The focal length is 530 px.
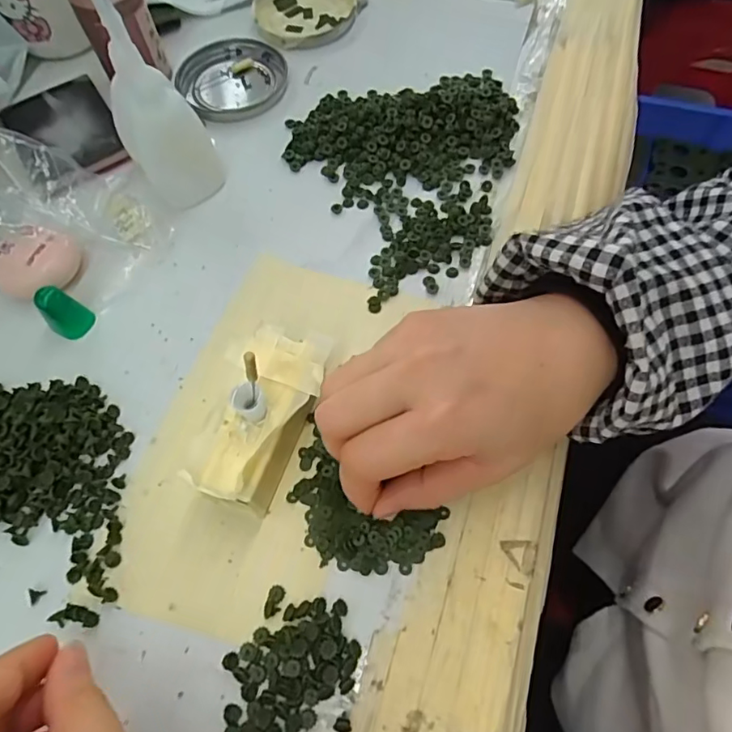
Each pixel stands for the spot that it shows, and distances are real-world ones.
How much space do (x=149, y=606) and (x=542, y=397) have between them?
19.3cm

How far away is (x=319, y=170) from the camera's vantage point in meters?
0.351

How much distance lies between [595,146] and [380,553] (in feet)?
0.921

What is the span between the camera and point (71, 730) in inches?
6.69

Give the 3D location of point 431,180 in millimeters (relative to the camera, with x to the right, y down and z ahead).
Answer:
(42, -118, 340)

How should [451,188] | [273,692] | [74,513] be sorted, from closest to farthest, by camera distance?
1. [273,692]
2. [74,513]
3. [451,188]

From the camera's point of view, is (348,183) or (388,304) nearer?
(388,304)

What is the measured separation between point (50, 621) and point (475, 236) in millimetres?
291

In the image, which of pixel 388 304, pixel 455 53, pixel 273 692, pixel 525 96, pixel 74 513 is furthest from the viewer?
pixel 455 53

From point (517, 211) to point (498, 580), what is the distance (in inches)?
8.32

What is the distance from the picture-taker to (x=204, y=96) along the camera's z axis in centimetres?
39.0

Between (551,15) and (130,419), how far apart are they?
0.420 m

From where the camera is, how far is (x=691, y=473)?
0.360 meters

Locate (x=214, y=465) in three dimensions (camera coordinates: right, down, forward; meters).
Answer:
(-0.066, 0.043, 0.233)

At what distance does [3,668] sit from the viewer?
0.582 ft

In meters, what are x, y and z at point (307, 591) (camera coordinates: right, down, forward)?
(-0.026, 0.100, 0.238)

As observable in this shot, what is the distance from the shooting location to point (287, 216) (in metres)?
0.335

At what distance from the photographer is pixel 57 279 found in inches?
11.99

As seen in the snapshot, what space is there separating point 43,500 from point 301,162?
247 mm

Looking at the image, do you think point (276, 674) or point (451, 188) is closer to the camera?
point (276, 674)

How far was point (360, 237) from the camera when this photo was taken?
0.326 meters

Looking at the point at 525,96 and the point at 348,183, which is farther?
the point at 525,96

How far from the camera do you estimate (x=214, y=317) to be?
30.6 cm
